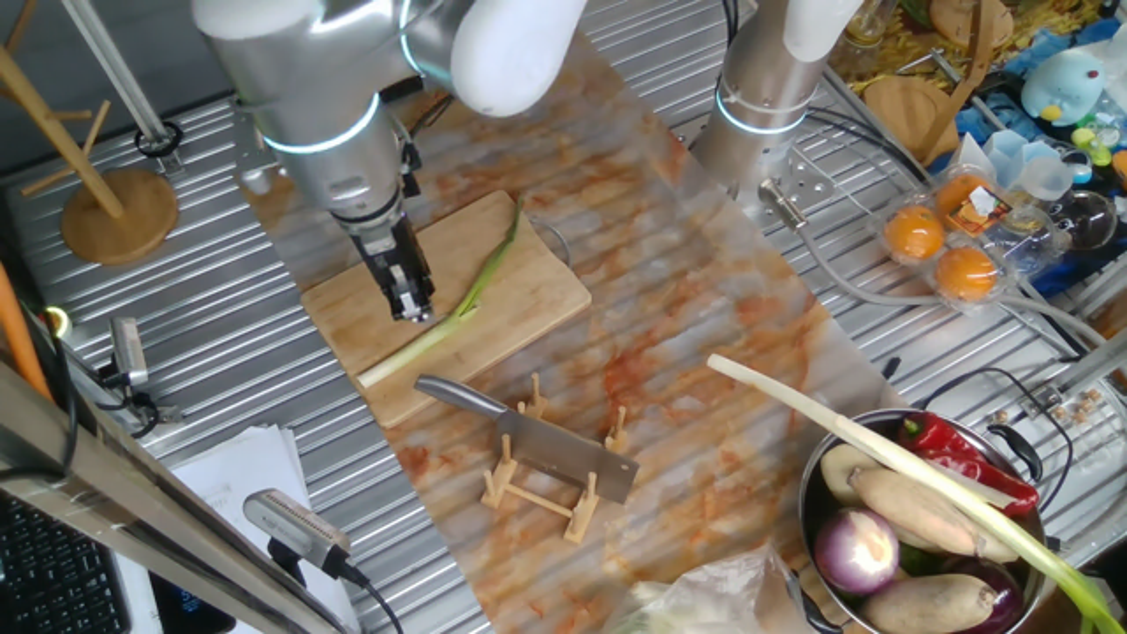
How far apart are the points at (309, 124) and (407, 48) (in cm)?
9.7
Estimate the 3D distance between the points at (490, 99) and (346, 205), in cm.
18.9
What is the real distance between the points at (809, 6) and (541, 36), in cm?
44.4
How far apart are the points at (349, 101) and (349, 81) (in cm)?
1.5
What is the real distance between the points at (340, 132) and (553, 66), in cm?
17.7
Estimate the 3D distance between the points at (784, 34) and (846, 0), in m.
0.073
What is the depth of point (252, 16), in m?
0.540
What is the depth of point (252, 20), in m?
0.542
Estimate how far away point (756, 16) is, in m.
0.969
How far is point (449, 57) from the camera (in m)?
0.565
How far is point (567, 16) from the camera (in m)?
0.583
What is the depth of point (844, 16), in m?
0.935
